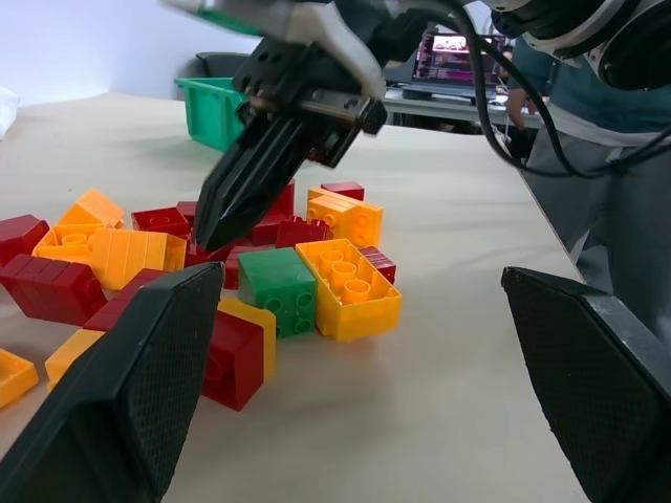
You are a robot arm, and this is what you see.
Input: Verify: point 221,358 has smaller depth from the camera than point 385,46.
Output: yes
Input: Verify: point 522,334 has smaller depth from the camera than point 325,306.
Output: yes
Input: Verify: point 256,356 has smaller depth from the camera than point 49,328.
Output: yes
Input: Using depth, how far is point 221,358 from point 325,306? Roughly is fine. Write numbers in words.
Output: six centimetres
Input: Range to point 272,387? Roughly is fine. Write numbers in words.
Output: nineteen centimetres
Input: what's the real distance point 385,46 to point 522,334
Roughly is fine. Write numbers in words.
Output: fifteen centimetres
Input: Could you work out the distance between point 256,356 and point 49,328? Roughly is fine. Write numbers in words.
Output: twelve centimetres
